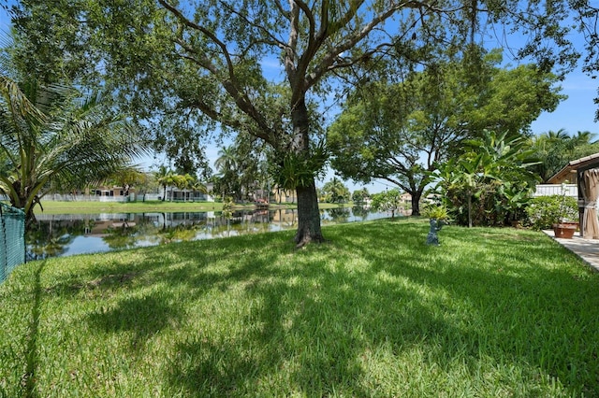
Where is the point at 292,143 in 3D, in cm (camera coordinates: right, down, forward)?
(-17, -138, 698)

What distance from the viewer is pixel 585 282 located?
372 cm

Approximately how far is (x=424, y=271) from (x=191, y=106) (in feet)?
22.1

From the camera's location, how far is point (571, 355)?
2.05 metres

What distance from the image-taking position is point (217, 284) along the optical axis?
3885 millimetres

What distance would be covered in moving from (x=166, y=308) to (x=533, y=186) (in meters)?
13.2

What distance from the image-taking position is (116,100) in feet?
24.1

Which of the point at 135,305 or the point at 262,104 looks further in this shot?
the point at 262,104

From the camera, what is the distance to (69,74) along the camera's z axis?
21.1 ft

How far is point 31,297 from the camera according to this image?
353 cm

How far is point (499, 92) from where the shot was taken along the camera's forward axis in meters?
15.1

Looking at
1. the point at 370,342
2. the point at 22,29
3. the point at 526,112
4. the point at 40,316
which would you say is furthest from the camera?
the point at 526,112

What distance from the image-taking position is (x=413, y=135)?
1867 cm

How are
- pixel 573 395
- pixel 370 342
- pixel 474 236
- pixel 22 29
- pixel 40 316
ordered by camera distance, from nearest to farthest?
pixel 573 395 < pixel 370 342 < pixel 40 316 < pixel 22 29 < pixel 474 236

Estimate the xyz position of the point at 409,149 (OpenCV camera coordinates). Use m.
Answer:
(7.84, -3.57, 20.05)

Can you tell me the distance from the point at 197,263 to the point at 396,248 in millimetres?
4275

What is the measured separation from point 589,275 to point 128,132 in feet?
33.9

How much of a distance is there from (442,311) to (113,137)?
871 cm

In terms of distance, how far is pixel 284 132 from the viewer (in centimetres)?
748

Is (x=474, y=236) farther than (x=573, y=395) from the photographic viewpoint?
Yes

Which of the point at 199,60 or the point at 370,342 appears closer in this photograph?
the point at 370,342

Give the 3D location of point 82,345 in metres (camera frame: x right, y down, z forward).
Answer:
(-1.74, 1.18, 2.26)

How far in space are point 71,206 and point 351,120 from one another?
3723 centimetres
